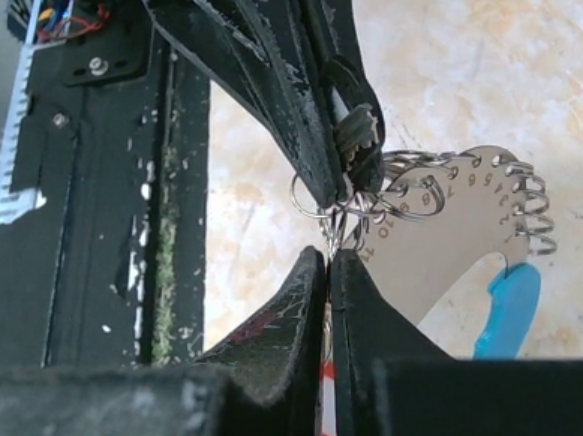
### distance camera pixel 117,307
approx. 15.4 inches

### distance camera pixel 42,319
approx. 15.7 inches

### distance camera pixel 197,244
approx. 16.0 inches

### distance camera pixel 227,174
approx. 16.0 inches

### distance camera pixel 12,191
approx. 17.6 inches

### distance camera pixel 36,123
approx. 18.3 inches

